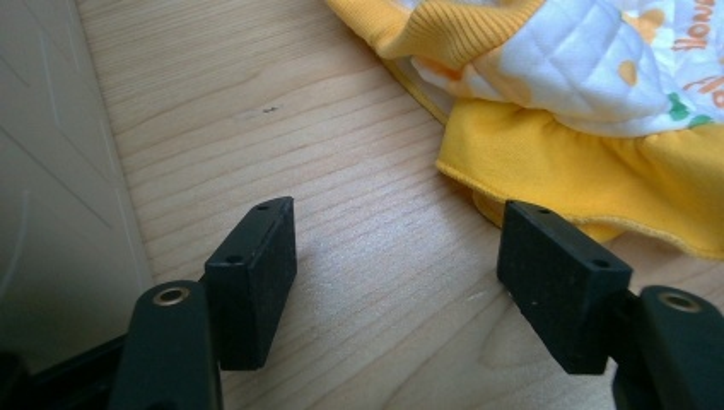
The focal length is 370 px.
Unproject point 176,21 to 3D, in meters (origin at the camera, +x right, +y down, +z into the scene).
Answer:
(-0.083, -0.082, 0.165)

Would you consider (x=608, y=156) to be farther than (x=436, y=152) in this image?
No

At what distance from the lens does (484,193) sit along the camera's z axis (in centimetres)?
10.6

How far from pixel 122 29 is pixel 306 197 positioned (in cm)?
12.3

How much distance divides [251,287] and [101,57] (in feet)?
0.482

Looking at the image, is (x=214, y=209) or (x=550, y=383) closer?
(x=550, y=383)

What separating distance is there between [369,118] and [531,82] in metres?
0.058

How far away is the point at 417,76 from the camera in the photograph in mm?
135

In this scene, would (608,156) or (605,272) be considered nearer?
(605,272)

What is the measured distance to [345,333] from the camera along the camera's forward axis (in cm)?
9.8

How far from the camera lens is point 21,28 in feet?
0.295

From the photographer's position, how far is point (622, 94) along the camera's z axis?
0.093 metres

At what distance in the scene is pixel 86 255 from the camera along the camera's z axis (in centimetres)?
7.2

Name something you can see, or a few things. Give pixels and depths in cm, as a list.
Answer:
- garment (598,161): 10.8 cm

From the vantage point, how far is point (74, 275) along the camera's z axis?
0.066 m

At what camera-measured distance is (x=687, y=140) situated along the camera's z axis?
9.2 centimetres

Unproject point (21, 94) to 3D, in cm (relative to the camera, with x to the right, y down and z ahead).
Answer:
(-6.8, -2.2, 7.4)

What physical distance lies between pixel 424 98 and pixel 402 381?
0.095 metres
